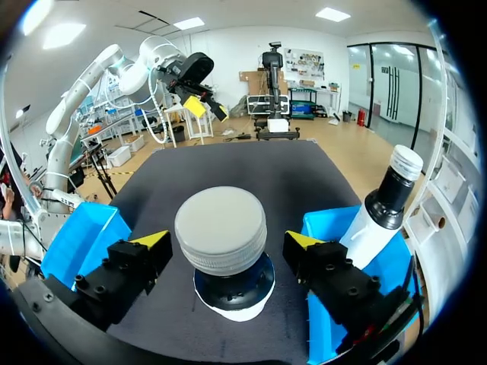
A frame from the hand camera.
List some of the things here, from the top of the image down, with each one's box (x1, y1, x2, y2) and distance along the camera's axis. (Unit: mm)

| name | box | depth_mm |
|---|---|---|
| white pegboard | [284, 49, 324, 81] | 3156 |
| blue plastic bin | [292, 103, 311, 113] | 3442 |
| red fire extinguisher | [357, 109, 366, 126] | 2876 |
| black trash can | [342, 111, 352, 122] | 3180 |
| black trash can | [173, 125, 186, 142] | 2642 |
| white storage box | [126, 135, 145, 153] | 2696 |
| white storage box | [107, 146, 131, 167] | 2252 |

